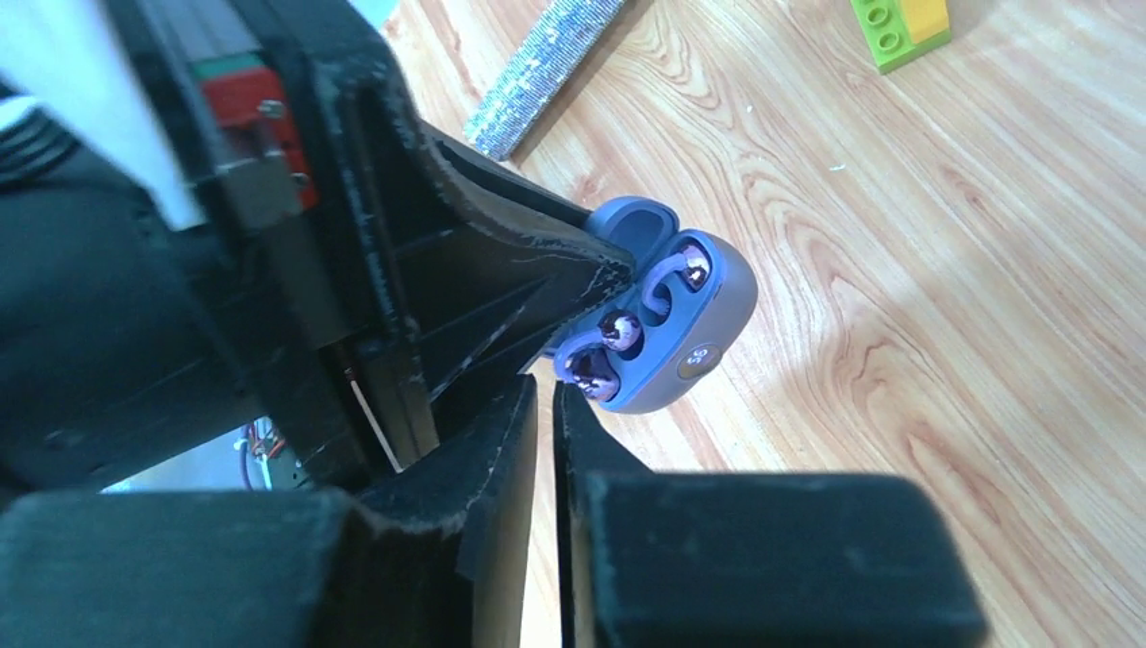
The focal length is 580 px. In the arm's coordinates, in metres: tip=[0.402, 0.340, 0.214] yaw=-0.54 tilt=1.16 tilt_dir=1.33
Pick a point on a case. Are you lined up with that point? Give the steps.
Case: pixel (703, 331)
Spot straight below the gripper: (544, 390)
Offset right in the image ≈ 0.031 m
Offset up in the image ≈ 0.017 m
Image right, in the arm's axes = (cos(yaw), sin(yaw)) = (cos(-0.54), sin(-0.54)) = (0.858, -0.514)
Image up, in the arm's axes = (-sin(yaw), cos(yaw)) = (0.514, 0.858)
Move = offset right × image right + offset up × image up = 0.031 × (0.858, -0.514) + 0.017 × (0.514, 0.858) = (0.035, -0.001) m
Goal = tip + move = (0.402, 0.340) + (0.035, -0.001) = (0.437, 0.339) m
Length of the move = √(0.035² + (-0.001)²) = 0.035 m
Lined up (within 0.02 m)? 0.035 ≥ 0.02, so no
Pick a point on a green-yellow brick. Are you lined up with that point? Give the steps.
Green-yellow brick: pixel (899, 27)
Spot straight below the gripper: (544, 390)
Offset right in the image ≈ 0.084 m
Offset up in the image ≈ 0.183 m
Image right, in the arm's axes = (cos(yaw), sin(yaw)) = (cos(-0.54), sin(-0.54)) = (0.858, -0.514)
Image up, in the arm's axes = (-sin(yaw), cos(yaw)) = (0.514, 0.858)
Move = offset right × image right + offset up × image up = 0.084 × (0.858, -0.514) + 0.183 × (0.514, 0.858) = (0.166, 0.114) m
Goal = tip + move = (0.402, 0.340) + (0.166, 0.114) = (0.568, 0.454) m
Length of the move = √(0.166² + 0.114²) = 0.201 m
Lined up (within 0.02 m)? 0.201 ≥ 0.02, so no
